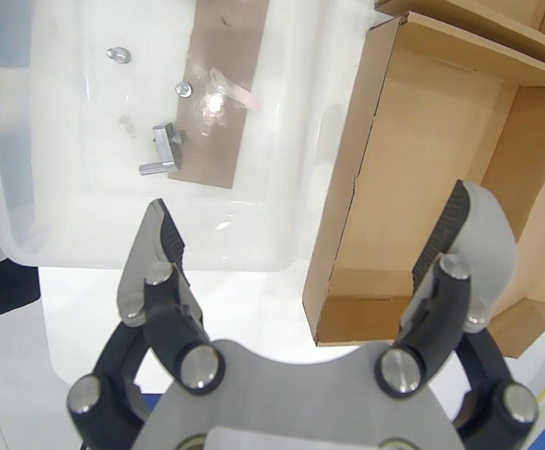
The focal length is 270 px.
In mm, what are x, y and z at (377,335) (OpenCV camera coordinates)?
(122, 123, 318)

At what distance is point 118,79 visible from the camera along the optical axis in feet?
0.73

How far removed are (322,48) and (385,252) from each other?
0.25 m

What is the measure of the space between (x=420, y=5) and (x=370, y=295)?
1.083 ft

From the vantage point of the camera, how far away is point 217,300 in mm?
347

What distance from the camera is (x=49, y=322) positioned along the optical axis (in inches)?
12.98

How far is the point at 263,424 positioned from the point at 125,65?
0.27 metres

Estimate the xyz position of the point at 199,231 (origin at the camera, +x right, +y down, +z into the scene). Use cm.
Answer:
(-7.3, 0.6, 30.0)

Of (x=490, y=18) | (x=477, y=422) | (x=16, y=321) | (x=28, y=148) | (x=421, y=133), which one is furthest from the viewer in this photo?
(x=16, y=321)

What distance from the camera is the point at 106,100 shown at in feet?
0.75

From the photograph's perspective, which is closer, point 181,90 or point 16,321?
point 181,90

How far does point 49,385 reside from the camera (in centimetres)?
137.2

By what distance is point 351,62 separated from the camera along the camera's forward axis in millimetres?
235

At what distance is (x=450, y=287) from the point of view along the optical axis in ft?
0.24

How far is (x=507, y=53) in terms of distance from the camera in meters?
0.19

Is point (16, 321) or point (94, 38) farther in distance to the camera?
point (16, 321)

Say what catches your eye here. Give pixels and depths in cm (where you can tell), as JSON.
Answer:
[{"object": "clear plastic bin", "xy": [21, 134]}, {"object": "brown card strip", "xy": [232, 65], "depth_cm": 22.7}, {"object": "angled metal bracket", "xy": [162, 155], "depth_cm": 23.4}]

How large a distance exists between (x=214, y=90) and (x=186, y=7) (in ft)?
0.23
